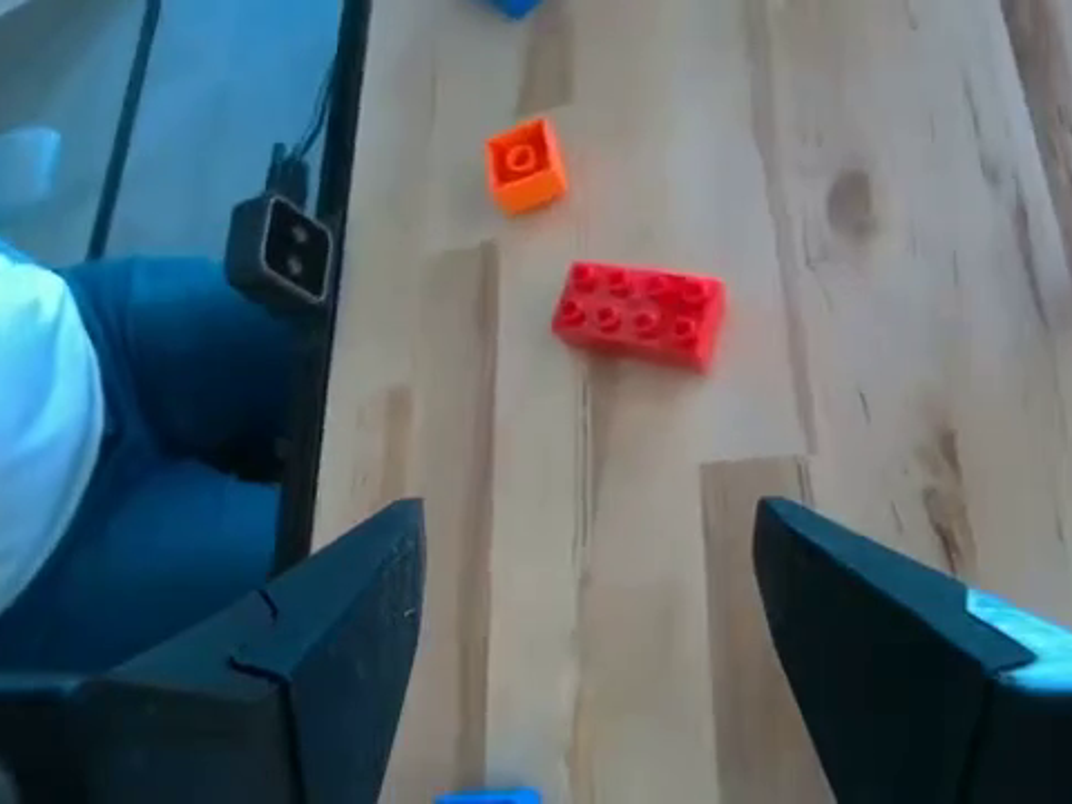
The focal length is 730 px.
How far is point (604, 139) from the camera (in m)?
0.34
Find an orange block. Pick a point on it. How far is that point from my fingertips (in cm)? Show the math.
Where the fingertips would meet: at (597, 529), depth ≈ 10.9 cm
Orange block: at (523, 164), depth ≈ 33.9 cm
Forward = object depth − fingertip depth = 33.9 − 10.9 = 23.0 cm
Right of the fingertips ≈ -1.2 cm
Down from the fingertips ≈ -13.2 cm
Distance = √(forward² + right² + down²) = √(23.0² + (-1.2)² + (-13.2)²) = 26.5 cm
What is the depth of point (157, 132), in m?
1.76
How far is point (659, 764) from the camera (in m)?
0.25
